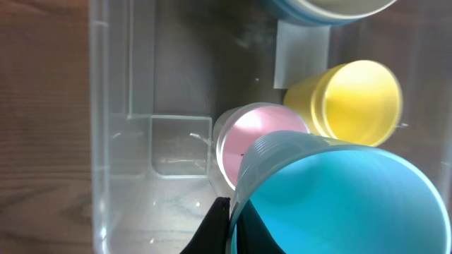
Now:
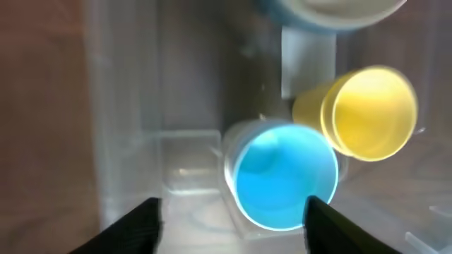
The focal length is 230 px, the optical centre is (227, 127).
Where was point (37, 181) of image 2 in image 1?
[20, 158]
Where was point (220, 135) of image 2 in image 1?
[212, 122]
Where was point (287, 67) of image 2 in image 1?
[281, 59]
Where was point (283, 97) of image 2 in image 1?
[275, 87]
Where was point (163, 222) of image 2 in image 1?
[148, 206]
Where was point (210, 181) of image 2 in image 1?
[198, 168]
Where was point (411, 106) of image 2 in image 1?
[396, 99]
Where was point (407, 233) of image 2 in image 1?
hidden
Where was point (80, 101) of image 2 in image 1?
[71, 78]
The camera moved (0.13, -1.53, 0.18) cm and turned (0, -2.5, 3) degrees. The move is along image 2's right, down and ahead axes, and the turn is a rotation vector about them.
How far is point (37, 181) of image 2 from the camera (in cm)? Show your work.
In image 1: (20, 158)
Lens distortion: small
Corrected for the turn = (20, 158) rotated by (0, 2.5, -3) degrees = (39, 167)
Parallax in y = 167 - 181 = -14 px
Pixels from centre = 167 - 127 = 40 px
Depth = (focal length * move down - pixels from centre * move ahead) / parallax = (230 * (-1.53) - 40 * 0.18) / (-14) = (-351.9 - 7.2) / (-14) = -359.1 / (-14) = 25.7 cm
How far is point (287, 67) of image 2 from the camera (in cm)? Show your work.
In image 1: (281, 59)
Lens distortion: small
Corrected for the turn = (281, 59) rotated by (0, 2.5, -3) degrees = (288, 55)
Parallax in y = 55 - 67 = -12 px
Pixels from centre = 55 - 127 = -72 px
Depth = (focal length * move down - pixels from centre * move ahead) / parallax = (230 * (-1.53) - (-72) * 0.18) / (-12) = (-351.9 - (-12.96)) / (-12) = -338.94 / (-12) = 28.2 cm
